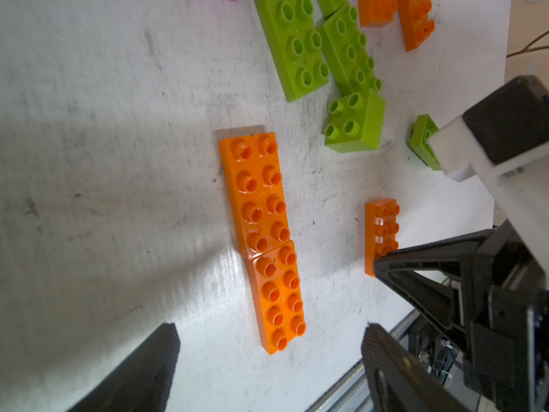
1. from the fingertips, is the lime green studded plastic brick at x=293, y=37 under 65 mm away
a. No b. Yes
a.
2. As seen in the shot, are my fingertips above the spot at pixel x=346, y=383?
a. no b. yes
b.
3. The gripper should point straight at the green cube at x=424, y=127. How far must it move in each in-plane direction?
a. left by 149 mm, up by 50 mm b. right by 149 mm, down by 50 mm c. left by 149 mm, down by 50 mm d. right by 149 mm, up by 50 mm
d.
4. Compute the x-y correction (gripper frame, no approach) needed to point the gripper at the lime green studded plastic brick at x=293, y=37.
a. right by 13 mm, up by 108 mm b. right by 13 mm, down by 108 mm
a.
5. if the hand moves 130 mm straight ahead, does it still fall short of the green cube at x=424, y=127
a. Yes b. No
a.
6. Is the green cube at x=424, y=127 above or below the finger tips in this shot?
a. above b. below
a.
